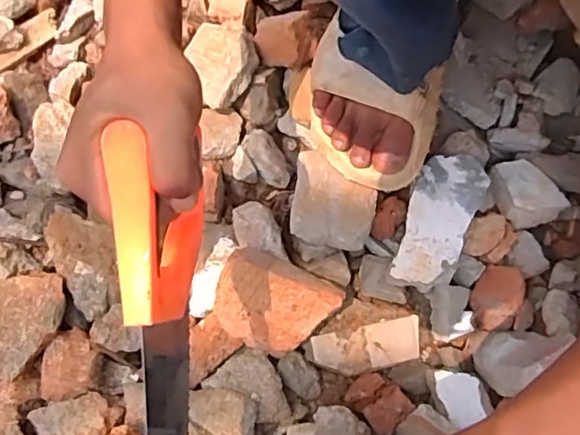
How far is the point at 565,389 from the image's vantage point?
237 millimetres

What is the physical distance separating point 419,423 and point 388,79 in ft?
0.959

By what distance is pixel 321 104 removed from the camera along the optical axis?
51.5 centimetres

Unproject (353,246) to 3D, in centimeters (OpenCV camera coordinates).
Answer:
(5.8, 2.8, 50.1)

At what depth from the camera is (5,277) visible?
1.589 ft

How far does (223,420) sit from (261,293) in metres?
0.107

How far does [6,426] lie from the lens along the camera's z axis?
0.427 metres

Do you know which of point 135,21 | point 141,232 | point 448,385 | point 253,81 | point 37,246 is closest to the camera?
point 141,232

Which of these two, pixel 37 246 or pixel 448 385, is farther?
pixel 37 246

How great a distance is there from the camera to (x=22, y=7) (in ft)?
1.919

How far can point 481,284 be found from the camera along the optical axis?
1.710ft

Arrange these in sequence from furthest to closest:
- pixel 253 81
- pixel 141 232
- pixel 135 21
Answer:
pixel 253 81 > pixel 135 21 > pixel 141 232

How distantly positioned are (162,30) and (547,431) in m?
0.270

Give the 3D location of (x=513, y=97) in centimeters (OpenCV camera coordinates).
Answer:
(22.8, -12.0, 58.1)

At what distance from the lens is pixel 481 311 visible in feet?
1.732

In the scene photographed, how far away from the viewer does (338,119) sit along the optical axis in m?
0.508

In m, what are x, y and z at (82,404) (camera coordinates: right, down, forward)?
(-0.171, 0.154, 0.437)

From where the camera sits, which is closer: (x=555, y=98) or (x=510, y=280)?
(x=510, y=280)

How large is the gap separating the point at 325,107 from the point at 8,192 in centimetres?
30.9

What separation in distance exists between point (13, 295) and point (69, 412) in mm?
112

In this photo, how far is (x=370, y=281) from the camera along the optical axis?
0.524 meters

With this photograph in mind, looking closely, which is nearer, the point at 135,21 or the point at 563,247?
the point at 135,21

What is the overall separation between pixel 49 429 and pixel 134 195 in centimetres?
26.3
